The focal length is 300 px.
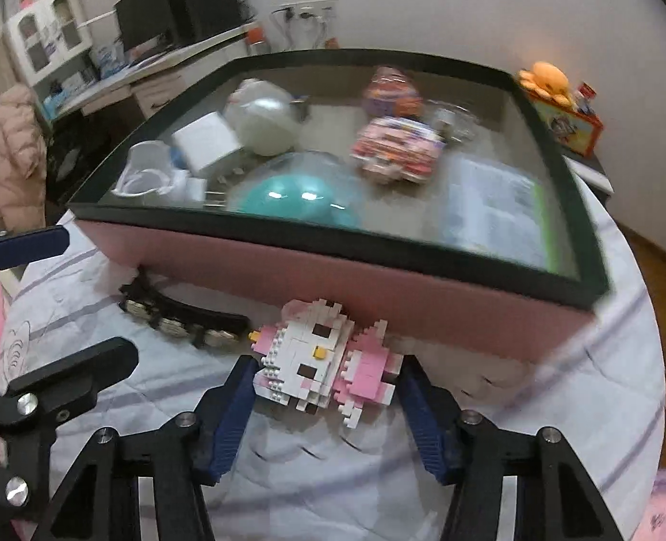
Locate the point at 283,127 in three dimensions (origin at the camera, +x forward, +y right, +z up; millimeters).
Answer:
(174, -31, 93)

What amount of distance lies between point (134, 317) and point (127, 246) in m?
0.041

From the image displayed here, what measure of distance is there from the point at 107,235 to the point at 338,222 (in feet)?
0.435

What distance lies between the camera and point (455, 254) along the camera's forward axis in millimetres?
78

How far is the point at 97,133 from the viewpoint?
121.3 cm

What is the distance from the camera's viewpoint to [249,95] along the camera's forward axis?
18.3 cm

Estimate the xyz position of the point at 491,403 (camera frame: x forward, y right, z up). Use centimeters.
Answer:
(10.0, 6.6, -5.3)

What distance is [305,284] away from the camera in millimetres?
112

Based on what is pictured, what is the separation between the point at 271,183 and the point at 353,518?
5.90 inches

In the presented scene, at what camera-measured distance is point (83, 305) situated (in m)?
0.147

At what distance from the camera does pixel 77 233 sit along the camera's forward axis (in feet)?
0.635

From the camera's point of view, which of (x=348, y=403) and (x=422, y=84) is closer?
(x=348, y=403)

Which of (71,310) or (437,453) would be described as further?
(71,310)

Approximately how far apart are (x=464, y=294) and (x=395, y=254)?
26mm

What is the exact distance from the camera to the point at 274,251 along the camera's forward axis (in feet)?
0.328

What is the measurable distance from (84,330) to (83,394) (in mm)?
115

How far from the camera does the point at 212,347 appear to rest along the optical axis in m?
0.127

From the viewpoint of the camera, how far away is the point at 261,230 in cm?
9.5

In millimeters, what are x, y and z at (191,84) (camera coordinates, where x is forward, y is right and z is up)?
(792, -484, 659)

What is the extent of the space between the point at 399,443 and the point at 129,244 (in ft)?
0.540

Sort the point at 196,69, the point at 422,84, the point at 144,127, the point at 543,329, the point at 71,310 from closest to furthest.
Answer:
the point at 543,329
the point at 71,310
the point at 144,127
the point at 422,84
the point at 196,69

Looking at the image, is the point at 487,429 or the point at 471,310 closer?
the point at 487,429

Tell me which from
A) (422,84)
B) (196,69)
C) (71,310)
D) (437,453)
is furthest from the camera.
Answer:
(196,69)
